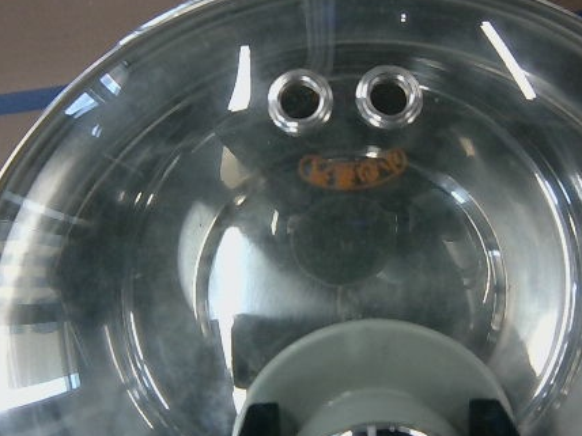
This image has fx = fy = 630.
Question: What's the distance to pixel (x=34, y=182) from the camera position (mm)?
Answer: Seen from the camera, pixel (x=34, y=182) lies at a depth of 180 mm.

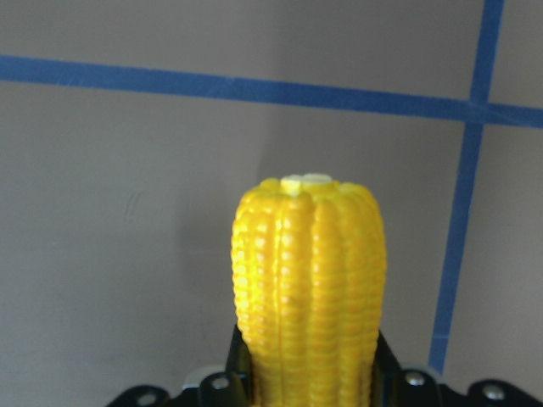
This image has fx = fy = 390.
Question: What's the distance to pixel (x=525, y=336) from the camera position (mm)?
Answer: Seen from the camera, pixel (x=525, y=336) lies at a depth of 216 mm.

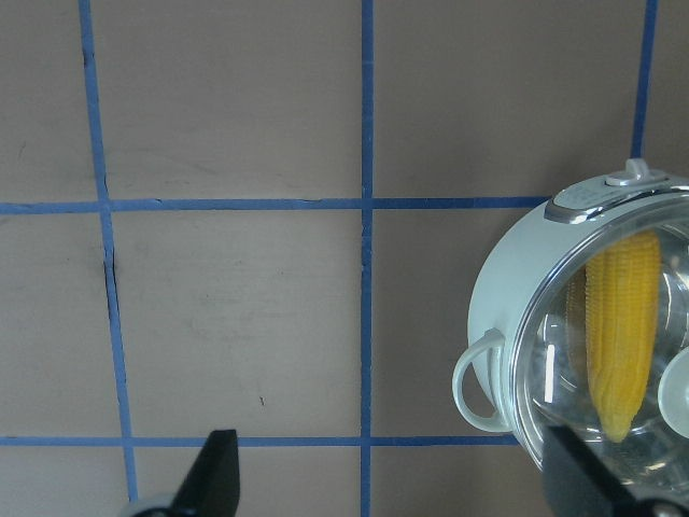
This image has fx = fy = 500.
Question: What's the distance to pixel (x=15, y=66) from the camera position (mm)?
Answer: Seen from the camera, pixel (x=15, y=66) lies at a depth of 432 mm.

